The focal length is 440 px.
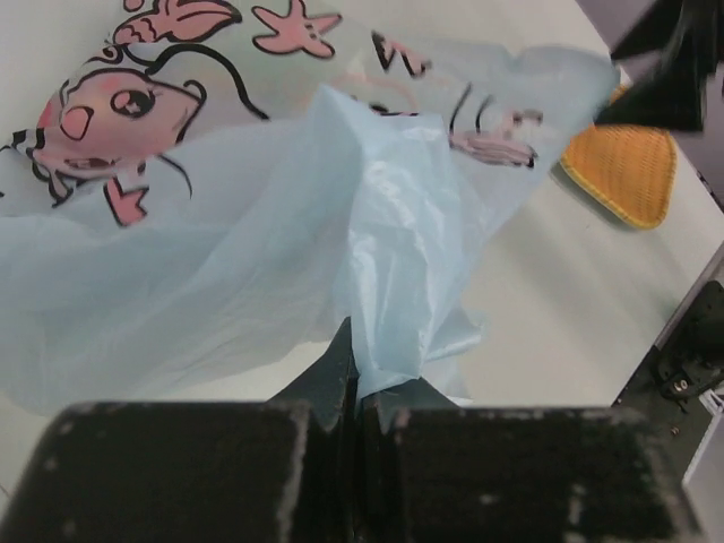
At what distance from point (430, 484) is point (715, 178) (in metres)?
0.908

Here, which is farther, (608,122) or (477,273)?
(477,273)

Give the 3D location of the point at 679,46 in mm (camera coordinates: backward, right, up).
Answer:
(-286, 210, 146)

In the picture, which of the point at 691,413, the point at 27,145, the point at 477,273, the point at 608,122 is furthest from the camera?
the point at 691,413

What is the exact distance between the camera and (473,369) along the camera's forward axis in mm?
425

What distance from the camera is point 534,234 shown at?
0.500 m

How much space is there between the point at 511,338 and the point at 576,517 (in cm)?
44.8

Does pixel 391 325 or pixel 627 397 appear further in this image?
pixel 627 397

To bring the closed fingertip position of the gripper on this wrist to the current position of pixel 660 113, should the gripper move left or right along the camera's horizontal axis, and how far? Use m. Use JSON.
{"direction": "right", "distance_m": 0.231}

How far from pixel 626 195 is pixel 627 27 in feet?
1.027

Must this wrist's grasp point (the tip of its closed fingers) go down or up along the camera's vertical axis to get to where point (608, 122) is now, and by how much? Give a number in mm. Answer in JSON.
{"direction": "up", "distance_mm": 141}

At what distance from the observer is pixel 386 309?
10.1 centimetres

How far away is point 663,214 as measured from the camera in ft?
1.868

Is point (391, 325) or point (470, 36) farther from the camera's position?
point (470, 36)

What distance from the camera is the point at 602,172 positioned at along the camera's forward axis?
1.844 ft

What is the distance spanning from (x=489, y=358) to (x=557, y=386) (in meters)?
0.091

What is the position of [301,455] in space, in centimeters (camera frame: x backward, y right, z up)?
(-3.6, -0.5, -1.5)

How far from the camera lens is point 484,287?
0.453m

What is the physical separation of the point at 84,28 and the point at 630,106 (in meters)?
0.448

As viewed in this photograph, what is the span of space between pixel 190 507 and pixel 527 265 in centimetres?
49.6

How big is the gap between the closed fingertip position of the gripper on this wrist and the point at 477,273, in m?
0.330

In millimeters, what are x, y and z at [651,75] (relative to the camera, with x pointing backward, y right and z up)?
(-316, 211, 141)

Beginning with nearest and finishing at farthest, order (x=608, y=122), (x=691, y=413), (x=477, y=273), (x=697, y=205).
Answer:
1. (x=608, y=122)
2. (x=477, y=273)
3. (x=691, y=413)
4. (x=697, y=205)

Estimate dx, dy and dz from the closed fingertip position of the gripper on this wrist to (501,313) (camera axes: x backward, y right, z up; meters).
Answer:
(-0.304, 0.148, -0.027)

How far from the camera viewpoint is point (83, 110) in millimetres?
298

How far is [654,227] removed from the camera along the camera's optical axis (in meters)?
0.561

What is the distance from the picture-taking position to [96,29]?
1.214 feet
